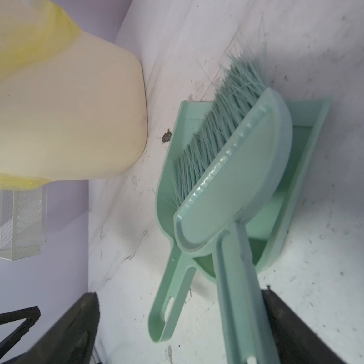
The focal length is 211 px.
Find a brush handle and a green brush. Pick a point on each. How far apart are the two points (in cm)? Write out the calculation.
Brush handle: pixel (239, 308), depth ≈ 8.7 cm
Green brush: pixel (236, 152), depth ≈ 13.8 cm
Gap across the image ≈ 6.8 cm
Depth gap = 13.8 - 8.7 = 5.1 cm
Straight-line distance = √(gap across the image² + depth gap²) = √(6.8² + 5.1²) = 8.5 cm
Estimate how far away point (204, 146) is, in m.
0.20
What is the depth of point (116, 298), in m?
0.43
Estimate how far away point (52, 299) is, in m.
0.67
